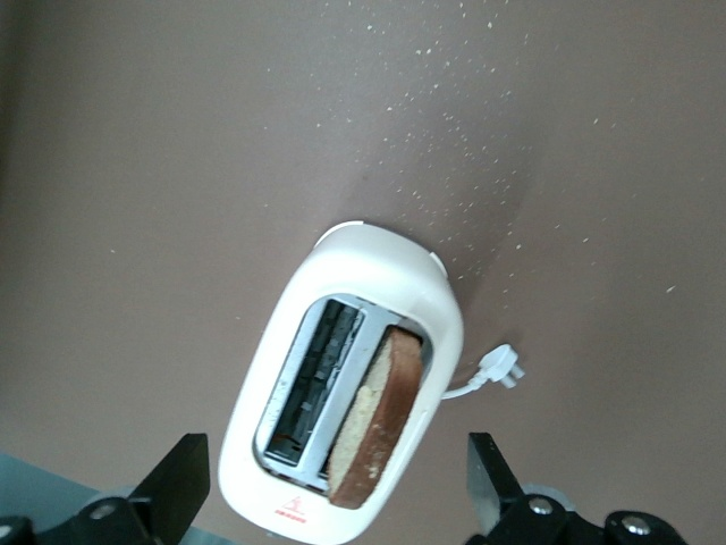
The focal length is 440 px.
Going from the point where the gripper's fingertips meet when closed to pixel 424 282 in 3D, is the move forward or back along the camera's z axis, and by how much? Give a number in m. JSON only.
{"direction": "forward", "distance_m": 0.119}

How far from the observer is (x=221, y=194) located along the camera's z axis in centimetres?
42.7

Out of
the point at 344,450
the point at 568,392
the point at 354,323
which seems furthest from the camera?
the point at 568,392

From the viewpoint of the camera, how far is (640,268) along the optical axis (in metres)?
0.426

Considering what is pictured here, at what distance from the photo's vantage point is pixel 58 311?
0.463 metres

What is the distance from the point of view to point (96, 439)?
49.9 centimetres

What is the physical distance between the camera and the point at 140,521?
0.105 metres

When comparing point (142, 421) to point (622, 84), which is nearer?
point (622, 84)

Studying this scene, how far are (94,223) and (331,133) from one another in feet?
0.839

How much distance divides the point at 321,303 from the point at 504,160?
23.9 centimetres

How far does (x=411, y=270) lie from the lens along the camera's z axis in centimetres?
28.5

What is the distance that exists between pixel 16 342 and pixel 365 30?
0.486 m

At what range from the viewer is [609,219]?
41.7 centimetres

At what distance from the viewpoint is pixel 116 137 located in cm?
41.8

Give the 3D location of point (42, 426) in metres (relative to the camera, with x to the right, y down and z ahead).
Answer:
(-0.371, 0.170, 0.498)

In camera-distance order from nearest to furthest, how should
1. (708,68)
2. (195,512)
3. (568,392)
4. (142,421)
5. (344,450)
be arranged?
(195,512)
(344,450)
(708,68)
(568,392)
(142,421)

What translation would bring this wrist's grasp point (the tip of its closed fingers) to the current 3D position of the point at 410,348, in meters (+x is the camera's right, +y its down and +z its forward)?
(0.036, -0.020, 0.099)

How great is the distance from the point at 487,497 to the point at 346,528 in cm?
22.7

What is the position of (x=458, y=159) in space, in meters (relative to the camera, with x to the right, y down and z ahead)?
(0.086, -0.110, 0.410)

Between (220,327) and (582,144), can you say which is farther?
(220,327)

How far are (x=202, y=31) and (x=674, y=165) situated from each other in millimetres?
448

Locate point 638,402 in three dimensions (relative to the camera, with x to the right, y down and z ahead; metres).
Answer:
(0.285, 0.132, 0.459)

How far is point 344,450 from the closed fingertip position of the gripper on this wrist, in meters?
0.114

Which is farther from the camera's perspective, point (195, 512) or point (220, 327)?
point (220, 327)

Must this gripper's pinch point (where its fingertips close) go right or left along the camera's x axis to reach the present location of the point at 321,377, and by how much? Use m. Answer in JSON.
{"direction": "left", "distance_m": 0.021}

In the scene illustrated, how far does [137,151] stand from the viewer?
42.1 centimetres

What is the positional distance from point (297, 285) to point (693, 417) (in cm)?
45.3
